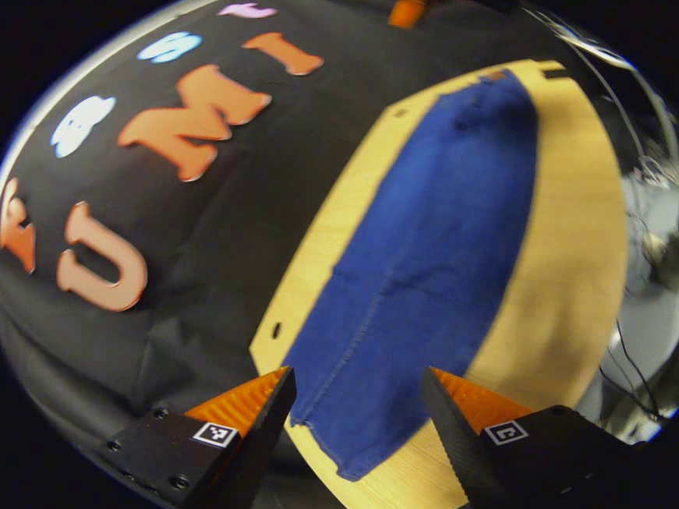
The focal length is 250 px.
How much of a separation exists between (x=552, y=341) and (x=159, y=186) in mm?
825

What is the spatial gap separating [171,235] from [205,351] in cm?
41.8

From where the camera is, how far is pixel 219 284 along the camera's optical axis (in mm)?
669

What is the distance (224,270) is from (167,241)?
196mm

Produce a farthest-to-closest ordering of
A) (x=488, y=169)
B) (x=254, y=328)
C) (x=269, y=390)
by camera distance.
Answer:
1. (x=254, y=328)
2. (x=488, y=169)
3. (x=269, y=390)

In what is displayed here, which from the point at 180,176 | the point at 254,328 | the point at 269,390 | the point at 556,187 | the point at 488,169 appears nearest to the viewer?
the point at 269,390

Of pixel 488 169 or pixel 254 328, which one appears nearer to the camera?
pixel 488 169

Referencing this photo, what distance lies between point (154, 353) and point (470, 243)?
2.867ft

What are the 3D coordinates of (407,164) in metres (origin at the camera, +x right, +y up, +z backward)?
(0.148, 0.229, -0.510)

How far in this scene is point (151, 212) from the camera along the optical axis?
1.712ft

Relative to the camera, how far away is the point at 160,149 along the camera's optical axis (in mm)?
489

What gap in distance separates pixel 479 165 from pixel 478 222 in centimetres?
12.1

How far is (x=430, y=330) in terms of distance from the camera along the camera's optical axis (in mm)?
264

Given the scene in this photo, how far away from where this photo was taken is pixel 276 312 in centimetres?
70.9

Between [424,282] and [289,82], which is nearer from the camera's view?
[424,282]

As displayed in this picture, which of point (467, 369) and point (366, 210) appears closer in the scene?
point (467, 369)

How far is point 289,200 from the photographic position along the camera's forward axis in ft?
2.419

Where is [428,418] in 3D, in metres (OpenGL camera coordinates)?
(0.092, -0.197, -0.197)

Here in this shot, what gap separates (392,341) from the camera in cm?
30.2

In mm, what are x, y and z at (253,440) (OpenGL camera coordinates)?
(-35, -79, -65)

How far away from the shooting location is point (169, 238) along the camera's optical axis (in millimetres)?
564

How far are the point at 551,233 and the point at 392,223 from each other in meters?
0.287

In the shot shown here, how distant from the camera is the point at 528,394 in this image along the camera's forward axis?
0.447 feet
